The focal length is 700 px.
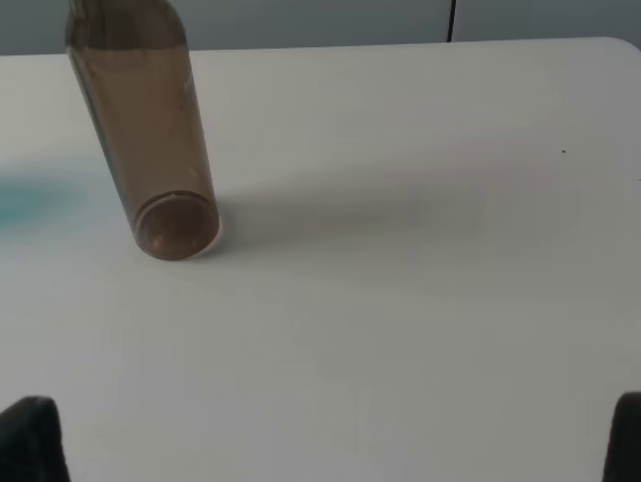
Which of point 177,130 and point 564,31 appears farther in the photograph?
point 564,31

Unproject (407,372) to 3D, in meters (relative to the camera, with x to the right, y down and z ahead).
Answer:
(0.052, 0.079, 0.424)

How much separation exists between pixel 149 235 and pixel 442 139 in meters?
0.25

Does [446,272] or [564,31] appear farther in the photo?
[564,31]

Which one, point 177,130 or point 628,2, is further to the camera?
point 628,2

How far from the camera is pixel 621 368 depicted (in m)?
0.43

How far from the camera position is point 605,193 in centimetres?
52.2

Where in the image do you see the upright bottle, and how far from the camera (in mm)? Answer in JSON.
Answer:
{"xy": [148, 119], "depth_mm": 385}

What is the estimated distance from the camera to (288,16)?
0.75m

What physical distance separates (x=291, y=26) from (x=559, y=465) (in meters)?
0.54

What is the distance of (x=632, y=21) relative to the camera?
729 millimetres

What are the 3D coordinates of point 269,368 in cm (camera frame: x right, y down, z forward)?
(-3.1, 7.7, 42.7)

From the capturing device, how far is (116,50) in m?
0.35

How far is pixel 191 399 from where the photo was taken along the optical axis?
1.358 ft

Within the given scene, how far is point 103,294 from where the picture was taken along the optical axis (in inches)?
18.33

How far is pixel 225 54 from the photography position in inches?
25.53

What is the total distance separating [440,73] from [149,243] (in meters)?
0.31

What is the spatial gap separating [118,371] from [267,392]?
92mm
